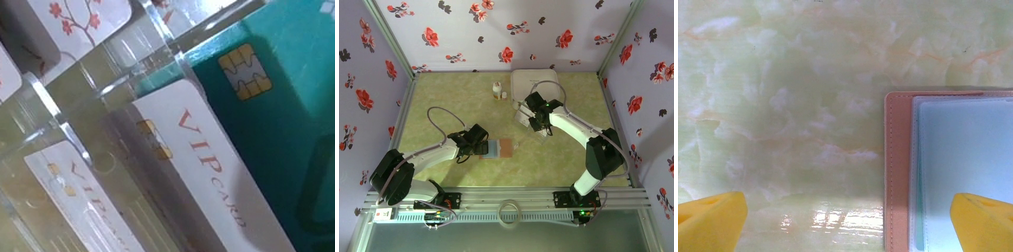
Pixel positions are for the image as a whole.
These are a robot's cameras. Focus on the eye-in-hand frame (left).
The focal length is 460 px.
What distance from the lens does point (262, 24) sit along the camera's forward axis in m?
0.096

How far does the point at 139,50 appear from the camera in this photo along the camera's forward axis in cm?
10.3

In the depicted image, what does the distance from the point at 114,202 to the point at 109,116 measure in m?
0.025

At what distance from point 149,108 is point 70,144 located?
21 mm

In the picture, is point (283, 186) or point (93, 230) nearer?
point (283, 186)

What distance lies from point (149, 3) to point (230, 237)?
5.8 centimetres

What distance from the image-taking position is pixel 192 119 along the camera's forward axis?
0.099 meters

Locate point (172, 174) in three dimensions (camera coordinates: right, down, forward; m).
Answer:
(0.001, 0.012, 0.116)

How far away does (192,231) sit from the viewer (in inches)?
4.95

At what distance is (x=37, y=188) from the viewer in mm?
176

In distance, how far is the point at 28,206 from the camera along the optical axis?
17.5cm

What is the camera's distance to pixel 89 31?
0.102m

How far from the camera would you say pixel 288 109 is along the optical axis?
4.00 inches

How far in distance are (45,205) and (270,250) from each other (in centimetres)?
10.2

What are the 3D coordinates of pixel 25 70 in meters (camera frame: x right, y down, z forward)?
(-0.038, -0.015, 0.123)

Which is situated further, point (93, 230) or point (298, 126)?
point (93, 230)
